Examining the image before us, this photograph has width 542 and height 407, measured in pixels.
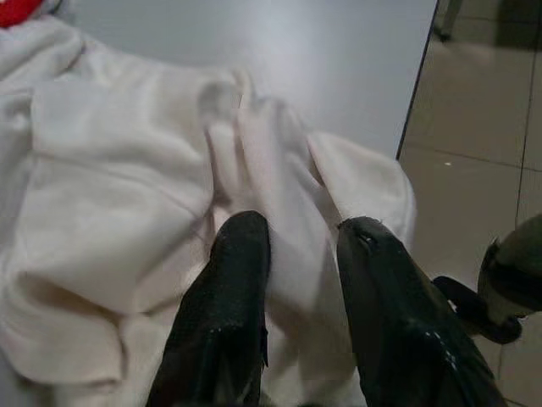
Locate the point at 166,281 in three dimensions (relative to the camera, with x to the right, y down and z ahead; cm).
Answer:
(-3.5, 2.5, 11.4)

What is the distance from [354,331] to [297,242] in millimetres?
32

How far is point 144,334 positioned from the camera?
11.2 centimetres

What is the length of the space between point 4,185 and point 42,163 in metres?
0.022

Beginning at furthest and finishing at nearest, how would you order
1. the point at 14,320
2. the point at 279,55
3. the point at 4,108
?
the point at 279,55
the point at 4,108
the point at 14,320

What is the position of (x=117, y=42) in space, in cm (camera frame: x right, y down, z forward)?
(-9.3, -9.7, 20.3)

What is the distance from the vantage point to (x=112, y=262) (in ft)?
0.346

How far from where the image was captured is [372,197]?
130 millimetres

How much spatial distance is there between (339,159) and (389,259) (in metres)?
0.070

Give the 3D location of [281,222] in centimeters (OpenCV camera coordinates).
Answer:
(0.3, 0.5, 10.3)

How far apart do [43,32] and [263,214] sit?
0.570 ft

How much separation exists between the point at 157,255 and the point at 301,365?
0.185 ft

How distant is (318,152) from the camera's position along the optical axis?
135 mm

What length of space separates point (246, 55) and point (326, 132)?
0.230 ft

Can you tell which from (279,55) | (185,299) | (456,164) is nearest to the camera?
(185,299)

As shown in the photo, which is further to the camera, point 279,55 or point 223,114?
point 279,55

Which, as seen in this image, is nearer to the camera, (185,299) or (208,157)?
(185,299)

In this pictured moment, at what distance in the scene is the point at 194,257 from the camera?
0.117m

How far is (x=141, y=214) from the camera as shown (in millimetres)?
111

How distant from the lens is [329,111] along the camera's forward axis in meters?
0.161

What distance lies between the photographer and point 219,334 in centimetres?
5.8

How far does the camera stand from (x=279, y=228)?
10.2 cm
